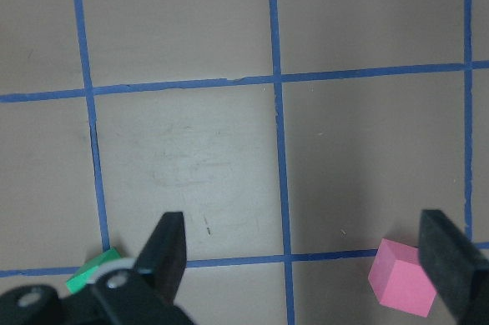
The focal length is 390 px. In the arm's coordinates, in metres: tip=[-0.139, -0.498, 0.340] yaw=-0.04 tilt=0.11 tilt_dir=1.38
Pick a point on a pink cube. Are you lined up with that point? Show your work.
Pink cube: pixel (403, 290)
Spot straight below the gripper: (284, 129)
Error right in the picture ≈ 0.135 m
Error up in the picture ≈ -0.185 m
Picture right, in the arm's axes = (cos(yaw), sin(yaw)) = (cos(-0.04), sin(-0.04)) = (0.999, -0.040)
Picture up, in the arm's axes = (-sin(yaw), cos(yaw)) = (0.040, 0.999)
Move = error right × picture right + error up × picture up = 0.135 × (0.999, -0.040) + (-0.185) × (0.040, 0.999) = (0.127, -0.190) m
Target = tip + move = (-0.139, -0.498) + (0.127, -0.190) = (-0.012, -0.688) m
Length of the move = √(0.127² + (-0.190)²) = 0.229 m
Lined up (within 0.02 m)? 0.229 ≥ 0.02, so no
